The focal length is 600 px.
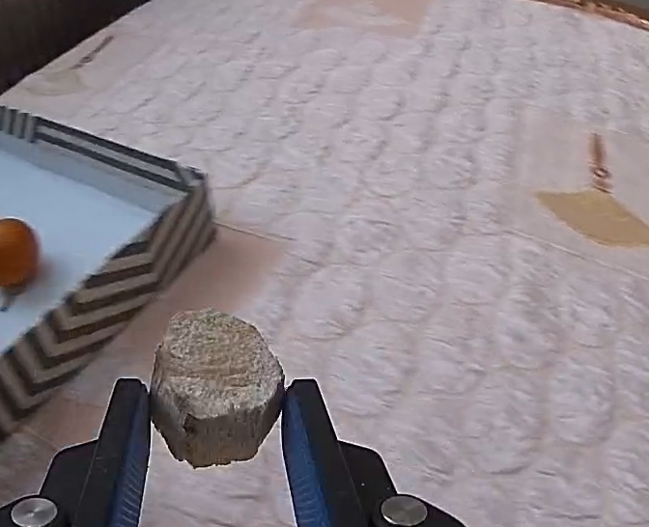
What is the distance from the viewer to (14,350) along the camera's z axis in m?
0.18

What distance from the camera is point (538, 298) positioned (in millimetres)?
251

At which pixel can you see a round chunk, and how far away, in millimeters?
(220, 401), 111 millimeters

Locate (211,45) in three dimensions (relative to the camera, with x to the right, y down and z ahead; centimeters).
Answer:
(-8.5, -17.2, 44.0)

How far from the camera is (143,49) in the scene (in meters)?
0.44

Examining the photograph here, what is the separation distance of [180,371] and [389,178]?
21.7 centimetres

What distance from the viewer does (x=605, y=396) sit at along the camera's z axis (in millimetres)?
213

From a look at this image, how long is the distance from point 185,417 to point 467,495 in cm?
11.9

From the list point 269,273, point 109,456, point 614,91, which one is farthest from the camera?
point 614,91

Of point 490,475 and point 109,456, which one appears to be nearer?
point 109,456

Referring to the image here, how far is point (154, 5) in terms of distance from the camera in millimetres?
524

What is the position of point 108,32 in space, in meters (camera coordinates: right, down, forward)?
(-0.188, -0.210, 0.480)

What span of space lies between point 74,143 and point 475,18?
0.35m

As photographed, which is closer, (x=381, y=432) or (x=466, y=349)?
(x=381, y=432)

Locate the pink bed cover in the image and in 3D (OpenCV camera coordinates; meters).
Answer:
[537,335], at (0.090, 0.030, 0.236)

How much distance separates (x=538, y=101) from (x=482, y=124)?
2.28 inches

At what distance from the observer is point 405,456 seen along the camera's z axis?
0.20 m

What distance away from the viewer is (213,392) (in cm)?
11.1

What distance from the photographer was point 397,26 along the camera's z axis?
0.46 metres
